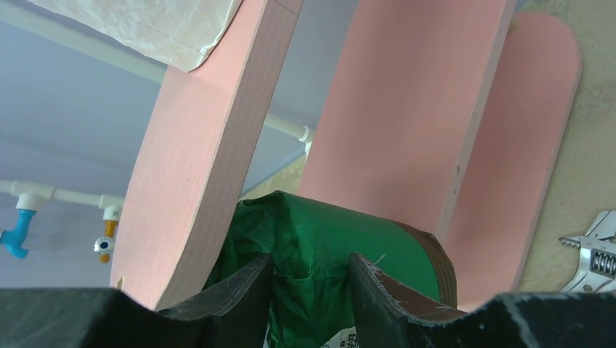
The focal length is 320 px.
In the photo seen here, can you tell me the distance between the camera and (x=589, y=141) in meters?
0.32

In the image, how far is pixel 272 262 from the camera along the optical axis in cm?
13.6

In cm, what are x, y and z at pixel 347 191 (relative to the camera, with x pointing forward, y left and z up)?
(29.8, -3.2, -1.2)

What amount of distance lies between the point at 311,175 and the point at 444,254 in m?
0.18

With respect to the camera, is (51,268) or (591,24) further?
(51,268)

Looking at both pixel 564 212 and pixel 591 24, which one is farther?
pixel 591 24

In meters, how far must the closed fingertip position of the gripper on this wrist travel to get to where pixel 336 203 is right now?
0.16

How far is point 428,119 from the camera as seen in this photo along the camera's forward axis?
250 mm

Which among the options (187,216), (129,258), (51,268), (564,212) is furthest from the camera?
(51,268)

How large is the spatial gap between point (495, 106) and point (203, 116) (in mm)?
368

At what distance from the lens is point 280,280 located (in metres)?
0.13

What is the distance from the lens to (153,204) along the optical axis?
176 millimetres

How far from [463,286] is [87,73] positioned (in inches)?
24.49

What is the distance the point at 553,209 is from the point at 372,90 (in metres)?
0.23

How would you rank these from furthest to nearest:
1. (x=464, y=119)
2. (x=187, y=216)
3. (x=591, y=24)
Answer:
(x=591, y=24) → (x=464, y=119) → (x=187, y=216)

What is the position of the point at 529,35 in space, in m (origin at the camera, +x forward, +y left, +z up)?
(0.369, -0.256, 0.170)

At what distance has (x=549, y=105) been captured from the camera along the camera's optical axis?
33.8cm

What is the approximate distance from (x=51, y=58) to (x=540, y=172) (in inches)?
26.28

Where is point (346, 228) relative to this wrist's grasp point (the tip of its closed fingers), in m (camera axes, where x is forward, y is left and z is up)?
(0.006, -0.018, 0.011)

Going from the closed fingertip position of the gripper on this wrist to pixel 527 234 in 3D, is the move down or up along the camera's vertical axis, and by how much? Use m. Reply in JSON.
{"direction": "down", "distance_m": 0.022}

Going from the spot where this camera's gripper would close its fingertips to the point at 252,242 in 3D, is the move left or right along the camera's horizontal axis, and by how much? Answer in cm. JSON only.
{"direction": "left", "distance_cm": 2.5}

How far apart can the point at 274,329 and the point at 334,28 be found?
0.43 m

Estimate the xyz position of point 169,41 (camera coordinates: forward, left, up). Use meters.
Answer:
(0.155, 0.071, 0.068)

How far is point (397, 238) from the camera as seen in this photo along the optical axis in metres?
0.17

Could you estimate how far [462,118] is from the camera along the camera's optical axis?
0.23 metres

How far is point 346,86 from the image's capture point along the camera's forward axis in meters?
0.34

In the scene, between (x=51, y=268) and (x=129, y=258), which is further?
(x=51, y=268)
